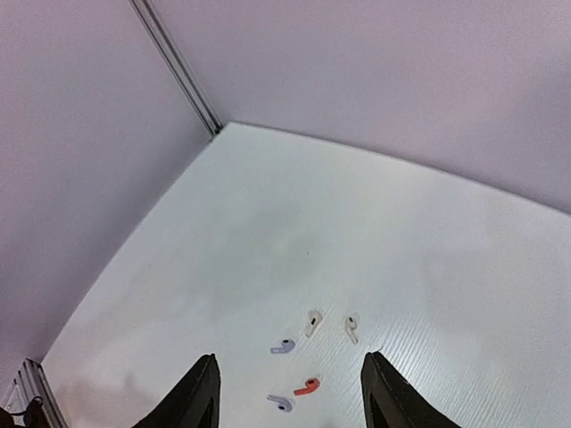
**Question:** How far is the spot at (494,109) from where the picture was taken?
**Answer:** Estimated at 29.0 cm.

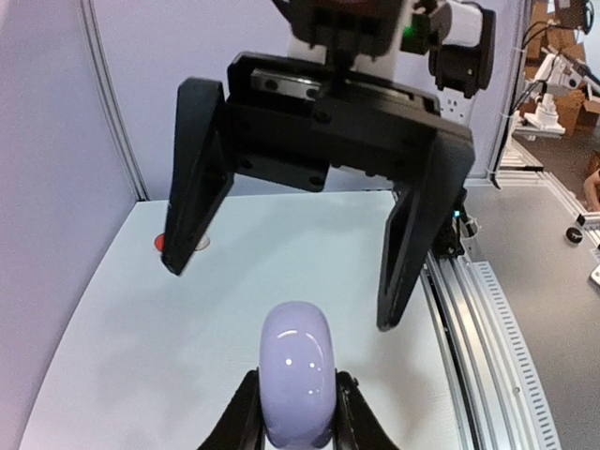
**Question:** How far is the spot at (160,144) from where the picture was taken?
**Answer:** Estimated at 78.3 cm.

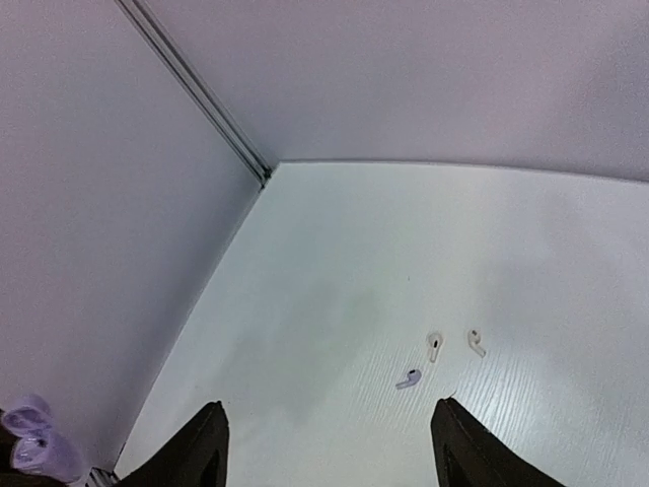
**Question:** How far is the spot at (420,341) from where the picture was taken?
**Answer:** Estimated at 38.2 cm.

